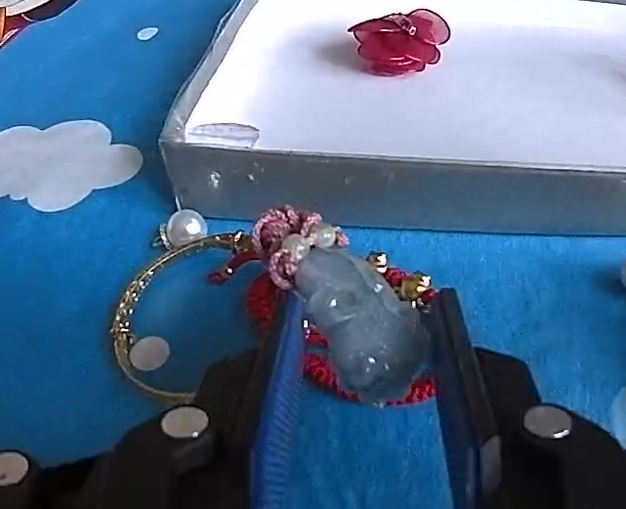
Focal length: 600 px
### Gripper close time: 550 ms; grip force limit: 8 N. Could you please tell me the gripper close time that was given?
The gripper close time given is 550 ms.

### I'd like the distance from the camera to the surface at (75,81). In cm, please. Tell me briefly.
Estimated at 29.1 cm.

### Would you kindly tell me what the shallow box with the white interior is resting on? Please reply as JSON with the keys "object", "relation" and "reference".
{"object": "shallow box with white interior", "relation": "on", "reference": "blue surface with white cloud shapes"}

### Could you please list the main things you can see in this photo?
I can see a shallow grey-sided box, a red flower ornament, a gold-coloured ring-shaped piece, a white pearl-like bead, a pale carved pendant, red braided cord with gold-coloured beads, and two gripper jaws over a blue cloud-patterned surface.

### Does the camera see the red flower brooch near (397,43) at a greater distance than the grey tray near (518,199)? (yes/no)
yes

### Has the surface at (529,87) got more than 10 cm of space between it and the camera? (yes/no)
yes

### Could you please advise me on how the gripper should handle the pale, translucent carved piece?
Close the jaws gently around its sides and lift slowly, as it looks smooth and could slip or chip.

